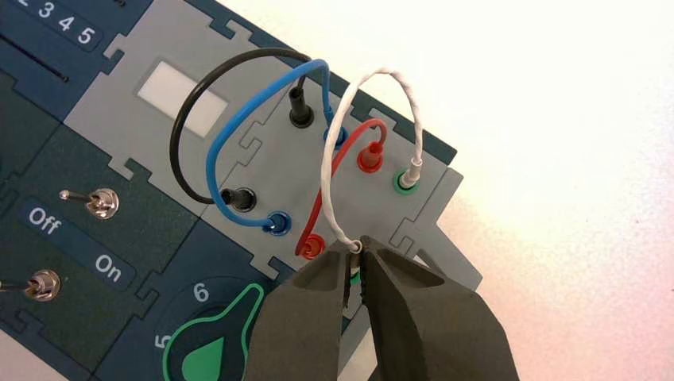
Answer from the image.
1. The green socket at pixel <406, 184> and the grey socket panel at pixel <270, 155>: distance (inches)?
3.0 inches.
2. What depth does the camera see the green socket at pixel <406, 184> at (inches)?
7.0 inches.
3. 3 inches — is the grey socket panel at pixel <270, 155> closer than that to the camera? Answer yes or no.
No.
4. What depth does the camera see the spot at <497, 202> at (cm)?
27.0 centimeters.
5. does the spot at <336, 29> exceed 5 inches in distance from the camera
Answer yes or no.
Yes.
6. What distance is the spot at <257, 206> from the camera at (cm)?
18.5 centimeters.
